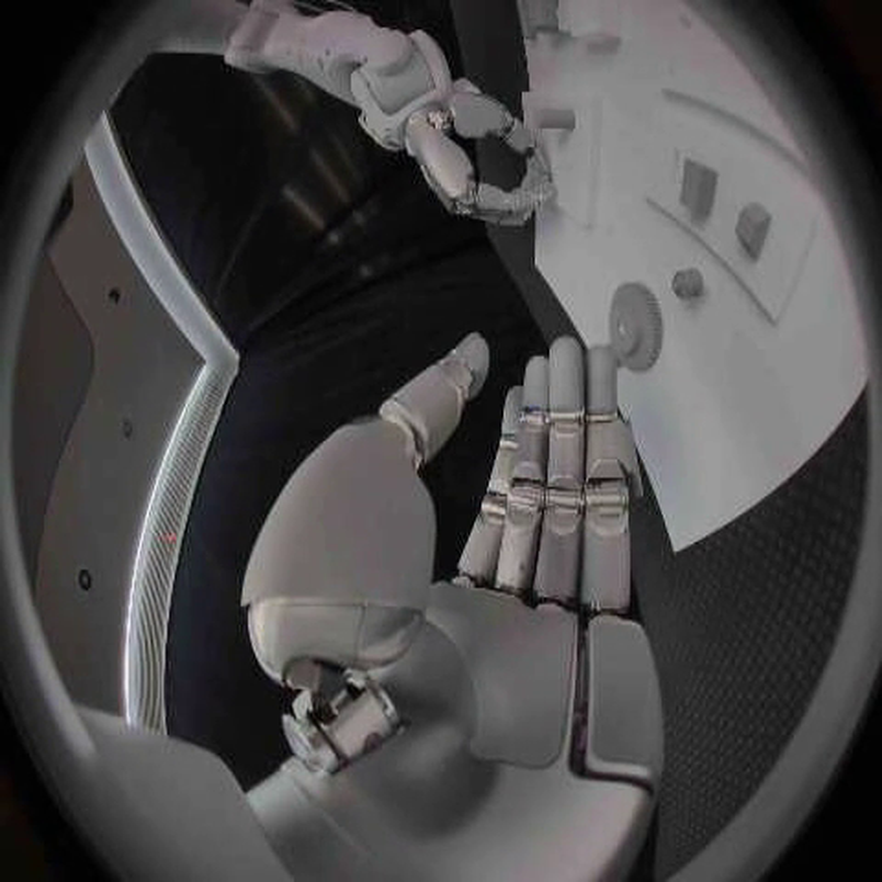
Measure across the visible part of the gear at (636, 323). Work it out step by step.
Real size ≈ 6.2 cm
Endpoints: (636, 282), (636, 372)
Size in the image = 372 - 282 = 90 px
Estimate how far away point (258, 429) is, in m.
1.056
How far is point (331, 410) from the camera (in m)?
0.969
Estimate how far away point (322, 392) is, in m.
1.031
